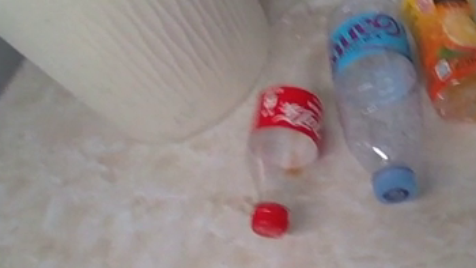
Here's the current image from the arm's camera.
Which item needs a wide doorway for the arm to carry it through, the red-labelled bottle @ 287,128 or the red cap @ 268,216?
the red-labelled bottle
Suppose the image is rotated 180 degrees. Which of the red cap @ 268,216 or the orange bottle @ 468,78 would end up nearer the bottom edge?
the orange bottle
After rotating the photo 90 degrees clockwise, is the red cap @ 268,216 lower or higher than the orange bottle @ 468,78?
higher
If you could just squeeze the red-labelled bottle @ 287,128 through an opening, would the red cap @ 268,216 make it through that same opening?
yes
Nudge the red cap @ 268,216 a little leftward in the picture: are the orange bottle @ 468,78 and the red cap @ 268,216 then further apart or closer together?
further apart
